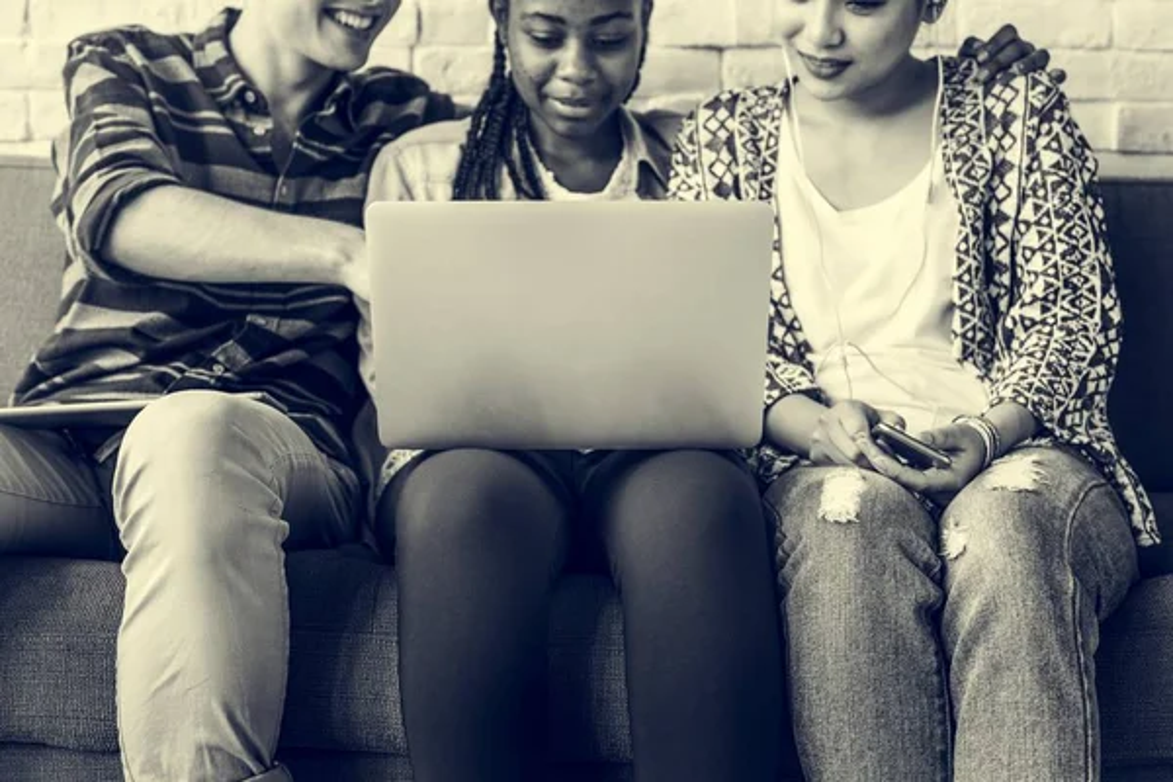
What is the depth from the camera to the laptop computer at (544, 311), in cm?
233.7
